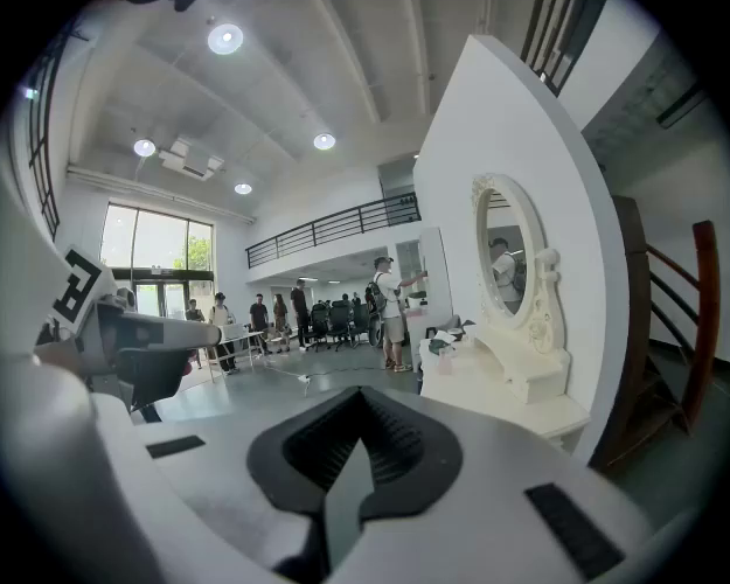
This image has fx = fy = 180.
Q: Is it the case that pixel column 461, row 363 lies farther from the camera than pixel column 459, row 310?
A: no
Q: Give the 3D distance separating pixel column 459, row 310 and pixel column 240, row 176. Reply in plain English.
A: The real-world distance between pixel column 459, row 310 and pixel column 240, row 176 is approximately 6.8 metres.
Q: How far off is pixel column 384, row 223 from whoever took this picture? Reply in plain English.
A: The camera is separated from pixel column 384, row 223 by 4.4 metres.
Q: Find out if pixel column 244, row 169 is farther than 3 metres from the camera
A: yes
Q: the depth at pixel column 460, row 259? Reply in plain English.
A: The z-distance from the camera to pixel column 460, row 259 is 1.4 metres.
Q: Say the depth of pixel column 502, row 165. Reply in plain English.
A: The distance between the lens and pixel column 502, row 165 is 0.5 metres.
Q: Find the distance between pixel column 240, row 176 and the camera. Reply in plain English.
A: From where the picture was taken, pixel column 240, row 176 is about 4.4 metres away.
